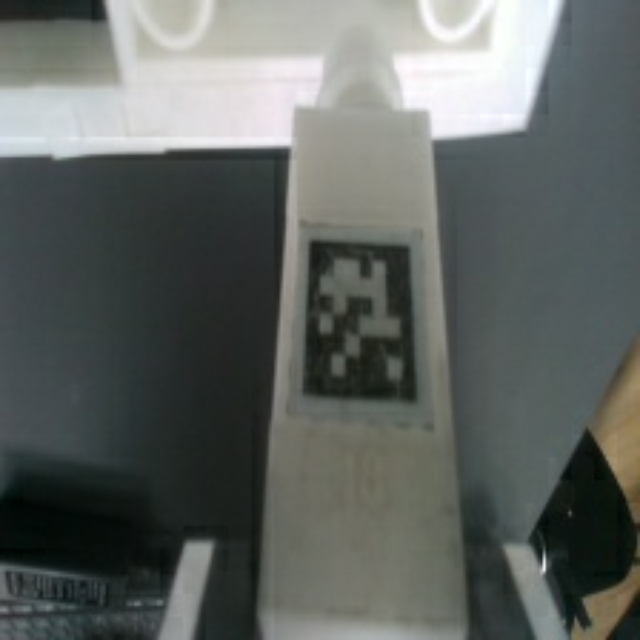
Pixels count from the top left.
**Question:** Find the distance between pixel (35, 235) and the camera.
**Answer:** Along the camera's viewing axis, pixel (35, 235) is 10.2 in out.

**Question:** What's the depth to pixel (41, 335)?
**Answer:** The camera's distance to pixel (41, 335) comes out to 11.6 in.

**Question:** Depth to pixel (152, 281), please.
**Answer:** The distance from the camera to pixel (152, 281) is 11.0 in.

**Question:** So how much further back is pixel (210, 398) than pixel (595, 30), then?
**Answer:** The depth gap between pixel (595, 30) and the farther pixel (210, 398) is 4.1 in.

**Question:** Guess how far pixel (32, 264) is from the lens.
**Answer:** Pixel (32, 264) appears at a camera distance of 10.6 in.

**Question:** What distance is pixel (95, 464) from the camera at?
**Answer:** The range from the camera to pixel (95, 464) is 14.1 in.

